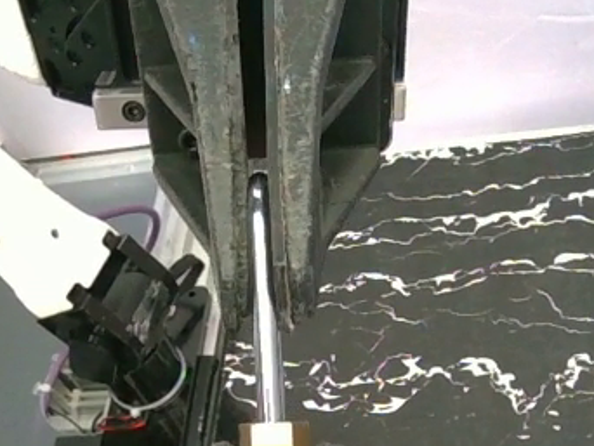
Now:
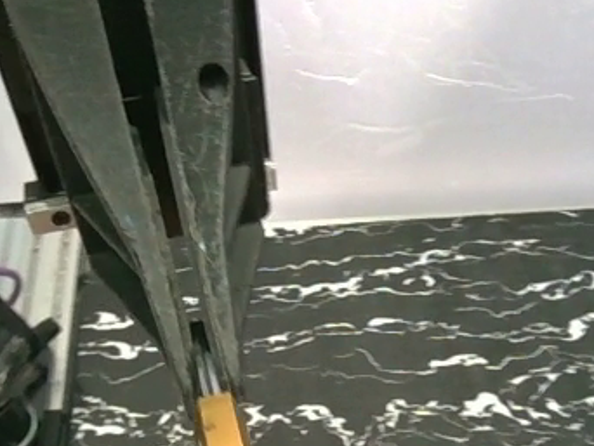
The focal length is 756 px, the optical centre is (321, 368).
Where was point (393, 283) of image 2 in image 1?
[589, 210]
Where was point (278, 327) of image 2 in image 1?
[447, 264]
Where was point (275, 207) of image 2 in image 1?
[454, 122]
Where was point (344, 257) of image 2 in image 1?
[531, 179]
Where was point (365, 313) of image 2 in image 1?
[550, 247]
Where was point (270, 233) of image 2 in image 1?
[440, 154]
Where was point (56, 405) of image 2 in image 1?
[209, 350]
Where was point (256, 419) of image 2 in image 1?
[412, 372]
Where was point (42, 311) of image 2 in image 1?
[202, 250]
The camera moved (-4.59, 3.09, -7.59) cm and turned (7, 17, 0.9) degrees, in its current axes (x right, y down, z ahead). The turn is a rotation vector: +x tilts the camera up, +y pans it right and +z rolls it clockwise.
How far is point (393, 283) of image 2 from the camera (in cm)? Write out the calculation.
Match in image 1: (589, 210)
Lens distortion: small
With the camera's turn undone = (589, 210) rotated by (-7, -17, -0.9) degrees = (350, 309)
Shift in x = 350 − 393 = -43 px
Pixels from centre = 350 − 321 = 29 px
Depth = (focal length × move right − pixels from centre × move ahead) / shift = (756 × (-4.59) − 29 × (-7.59)) / (-43) = (-3470.04 − (-220.11)) / (-43) = -3249.93 / (-43) = 75.6 cm
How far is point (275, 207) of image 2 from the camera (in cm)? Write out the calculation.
Match in image 1: (454, 122)
Lens distortion: small
With the camera's turn undone = (454, 122) rotated by (-7, -17, -0.9) degrees = (224, 222)
Shift in x = 224 − 275 = -51 px
Pixels from centre = 224 − 321 = -97 px
Depth = (focal length × move right − pixels from centre × move ahead) / shift = (756 × (-4.59) − (-97) × (-7.59)) / (-51) = (-3470.04 − 736.23) / (-51) = -4206.27 / (-51) = 82.5 cm
